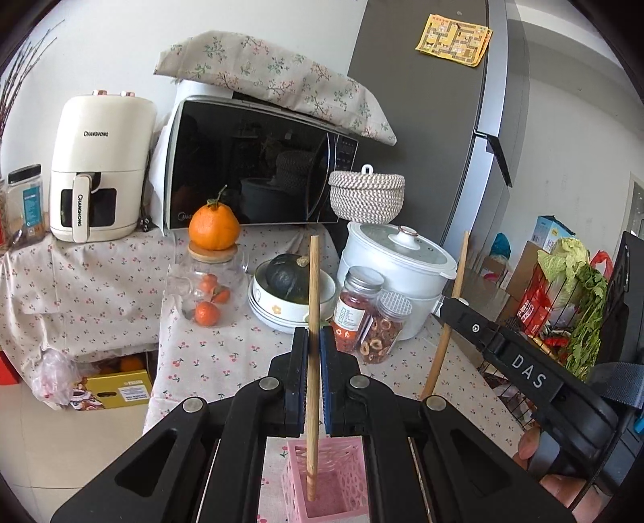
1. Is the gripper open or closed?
Closed around a wooden stick
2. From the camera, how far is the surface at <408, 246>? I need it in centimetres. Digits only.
45.1
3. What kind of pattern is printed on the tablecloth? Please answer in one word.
Floral
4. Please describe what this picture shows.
A black gripper holds a wooden stick above a pink perforated basket in a kitchen, with tables draped in floral cloth holding a white air fryer, a microwave, a white pot, jars and other items.
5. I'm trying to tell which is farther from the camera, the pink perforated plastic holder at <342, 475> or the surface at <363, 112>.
surface at <363, 112>
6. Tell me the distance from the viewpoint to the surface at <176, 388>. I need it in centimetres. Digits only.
26.5
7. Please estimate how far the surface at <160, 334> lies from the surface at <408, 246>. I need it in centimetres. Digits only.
49.7
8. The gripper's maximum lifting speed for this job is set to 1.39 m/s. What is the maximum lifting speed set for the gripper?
The maximum lifting speed is set to 1.39 m/s.
